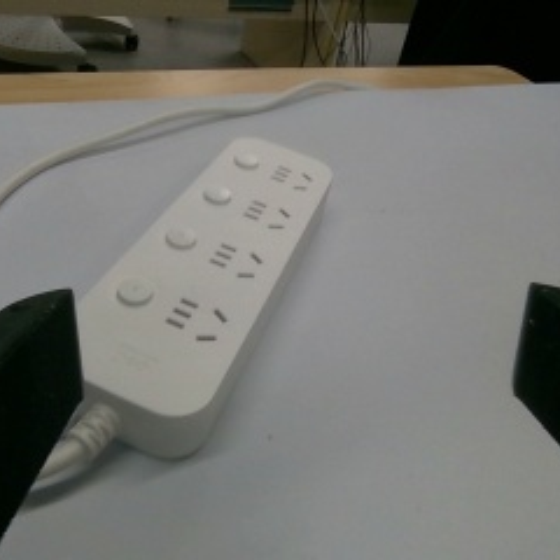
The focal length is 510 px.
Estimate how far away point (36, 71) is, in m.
1.667
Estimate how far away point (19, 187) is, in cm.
29.8
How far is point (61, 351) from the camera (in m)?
0.089
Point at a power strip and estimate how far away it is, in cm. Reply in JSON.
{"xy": [178, 306], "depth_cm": 21.2}
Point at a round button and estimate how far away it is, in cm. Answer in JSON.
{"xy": [134, 288], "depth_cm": 21.2}
